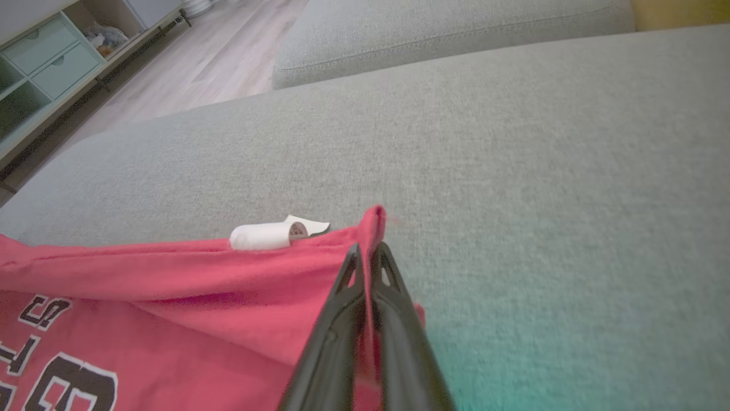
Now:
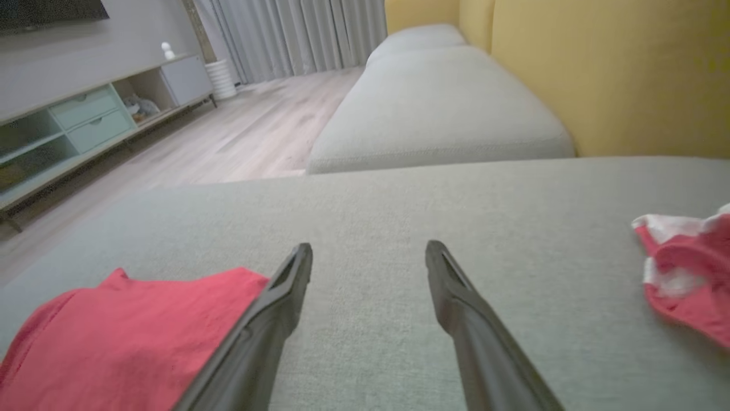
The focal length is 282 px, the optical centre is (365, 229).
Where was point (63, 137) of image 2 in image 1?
[27, 84]
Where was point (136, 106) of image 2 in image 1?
[100, 36]
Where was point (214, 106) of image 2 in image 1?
[188, 24]
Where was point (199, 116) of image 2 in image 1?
[173, 38]
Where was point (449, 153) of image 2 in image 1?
[456, 42]
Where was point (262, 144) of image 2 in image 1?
[242, 63]
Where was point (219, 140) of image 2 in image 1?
[196, 65]
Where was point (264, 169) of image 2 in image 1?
[246, 95]
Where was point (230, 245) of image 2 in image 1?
[138, 208]
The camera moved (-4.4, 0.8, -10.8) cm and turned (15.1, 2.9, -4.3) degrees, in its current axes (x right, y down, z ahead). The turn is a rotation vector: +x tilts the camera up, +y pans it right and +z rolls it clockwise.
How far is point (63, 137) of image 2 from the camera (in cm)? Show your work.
Same point in image 1: (27, 84)
Lens distortion: too large to triangulate
Estimated depth ≈ 155.5 cm
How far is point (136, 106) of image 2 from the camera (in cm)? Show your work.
Same point in image 1: (100, 36)
Lens distortion: too large to triangulate
Estimated depth ≈ 209.6 cm
